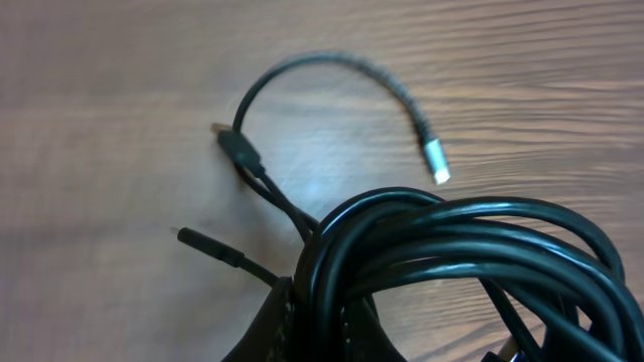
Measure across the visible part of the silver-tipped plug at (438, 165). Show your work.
True span ≈ 3.0 cm
Edge pixels: (429, 141), (444, 182)
Span in the image = √((444 − 429)² + (182 − 141)²) = 44 px
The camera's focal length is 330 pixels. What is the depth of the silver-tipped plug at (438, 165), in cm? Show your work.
Depth = focal length × true span / span in the image = 330 × 3.0 / 44 = 22.5 cm
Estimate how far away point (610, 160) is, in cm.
25.1
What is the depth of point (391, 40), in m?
0.233
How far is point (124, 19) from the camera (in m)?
0.202
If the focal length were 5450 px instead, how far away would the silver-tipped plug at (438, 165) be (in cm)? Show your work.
Depth = focal length × true span / span in the image = 5450 × 3.0 / 44 = 371.6 cm
